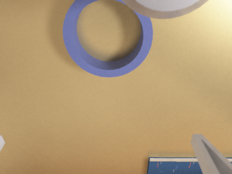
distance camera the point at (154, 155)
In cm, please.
33.6 cm.
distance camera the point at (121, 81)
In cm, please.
25.2 cm.
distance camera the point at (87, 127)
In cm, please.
30.0 cm.
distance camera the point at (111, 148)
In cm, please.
32.7 cm.
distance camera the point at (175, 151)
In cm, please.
32.9 cm.
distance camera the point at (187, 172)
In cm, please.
34.6 cm.
